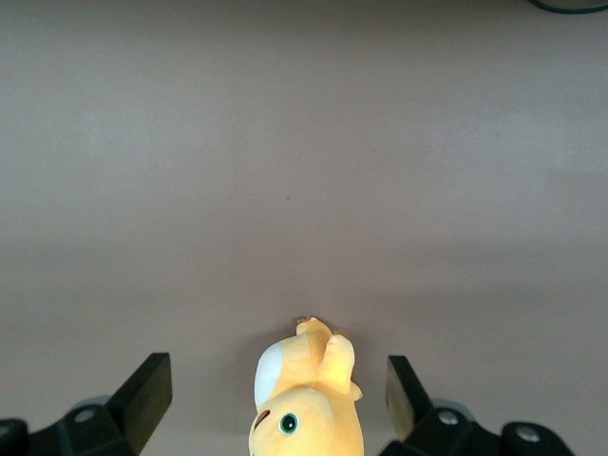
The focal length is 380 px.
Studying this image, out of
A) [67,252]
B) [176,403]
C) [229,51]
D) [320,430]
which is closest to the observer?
[320,430]

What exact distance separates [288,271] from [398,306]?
6.59 inches

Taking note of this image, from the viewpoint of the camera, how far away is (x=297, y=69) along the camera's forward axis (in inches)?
20.11

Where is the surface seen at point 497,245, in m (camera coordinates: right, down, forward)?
(0.265, 0.029, 0.535)

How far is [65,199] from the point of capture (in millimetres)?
541

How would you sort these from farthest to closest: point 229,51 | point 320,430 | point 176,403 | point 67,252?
point 176,403, point 67,252, point 229,51, point 320,430

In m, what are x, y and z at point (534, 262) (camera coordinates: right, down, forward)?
(0.319, 0.053, 0.539)

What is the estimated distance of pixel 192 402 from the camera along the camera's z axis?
57.0 centimetres

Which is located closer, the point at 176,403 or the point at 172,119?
the point at 172,119

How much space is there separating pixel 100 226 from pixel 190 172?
0.15 m

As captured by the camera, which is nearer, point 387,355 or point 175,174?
point 175,174

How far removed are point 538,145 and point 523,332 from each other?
0.27 meters

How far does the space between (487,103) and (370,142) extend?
166 mm

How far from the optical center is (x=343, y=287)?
54.3 cm

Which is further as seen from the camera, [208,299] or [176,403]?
[176,403]

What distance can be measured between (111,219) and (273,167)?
9.60 inches

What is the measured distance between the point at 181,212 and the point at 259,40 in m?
0.26

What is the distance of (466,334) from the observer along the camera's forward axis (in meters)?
0.55

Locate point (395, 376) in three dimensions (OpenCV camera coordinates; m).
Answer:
(0.029, 0.051, 0.127)

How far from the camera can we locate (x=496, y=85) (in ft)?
1.68

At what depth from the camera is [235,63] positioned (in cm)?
51.0

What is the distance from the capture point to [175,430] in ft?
1.90

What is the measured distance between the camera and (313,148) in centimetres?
52.2
